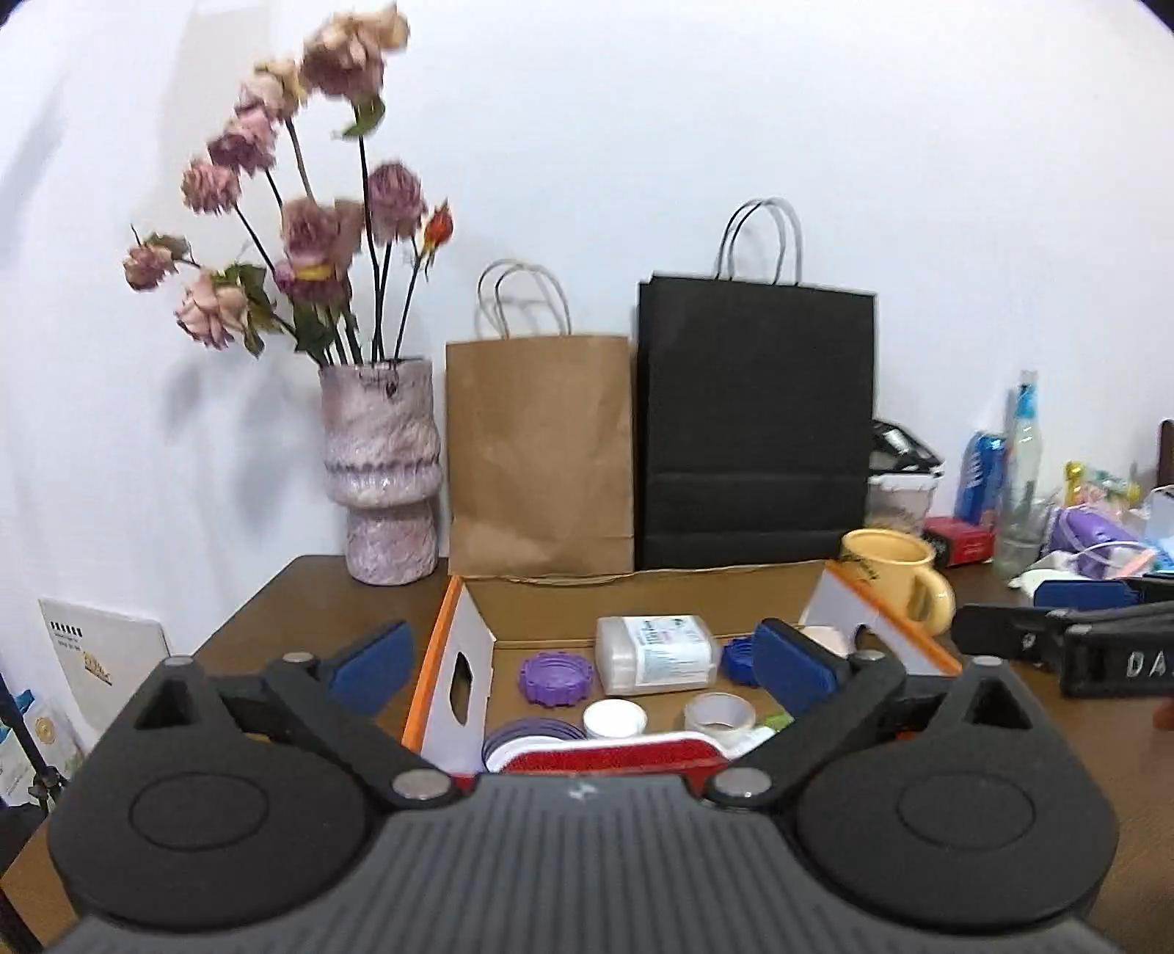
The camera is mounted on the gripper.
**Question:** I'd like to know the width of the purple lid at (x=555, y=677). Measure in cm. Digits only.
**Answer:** 5.7

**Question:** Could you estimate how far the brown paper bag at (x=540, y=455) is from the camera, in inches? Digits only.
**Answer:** 22.9

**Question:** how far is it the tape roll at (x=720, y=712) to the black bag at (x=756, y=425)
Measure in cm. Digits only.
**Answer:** 30.7

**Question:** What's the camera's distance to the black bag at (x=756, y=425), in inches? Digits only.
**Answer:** 21.1

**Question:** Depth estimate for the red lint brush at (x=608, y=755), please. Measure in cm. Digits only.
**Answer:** 25.6

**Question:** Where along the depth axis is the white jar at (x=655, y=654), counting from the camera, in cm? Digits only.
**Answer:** 37.5

